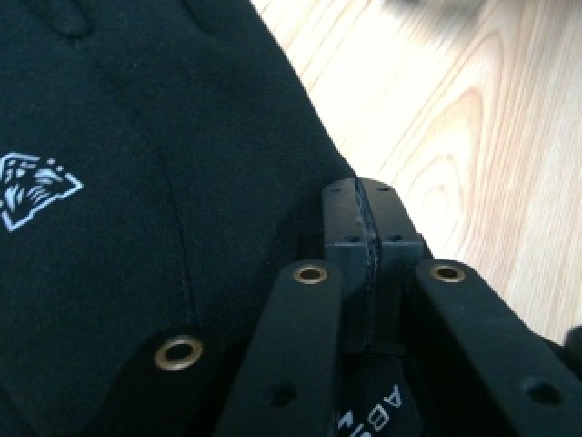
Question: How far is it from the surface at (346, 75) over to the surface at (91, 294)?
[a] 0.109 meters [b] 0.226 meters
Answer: [a] 0.109 meters

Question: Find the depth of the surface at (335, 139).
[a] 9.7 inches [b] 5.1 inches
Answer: [b] 5.1 inches

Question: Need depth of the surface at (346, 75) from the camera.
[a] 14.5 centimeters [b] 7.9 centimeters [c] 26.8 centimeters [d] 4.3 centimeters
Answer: [a] 14.5 centimeters

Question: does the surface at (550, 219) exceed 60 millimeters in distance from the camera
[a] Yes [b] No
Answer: [a] Yes

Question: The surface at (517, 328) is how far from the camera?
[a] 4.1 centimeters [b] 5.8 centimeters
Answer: [b] 5.8 centimeters

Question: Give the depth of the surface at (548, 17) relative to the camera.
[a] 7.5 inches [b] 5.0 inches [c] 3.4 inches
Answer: [a] 7.5 inches

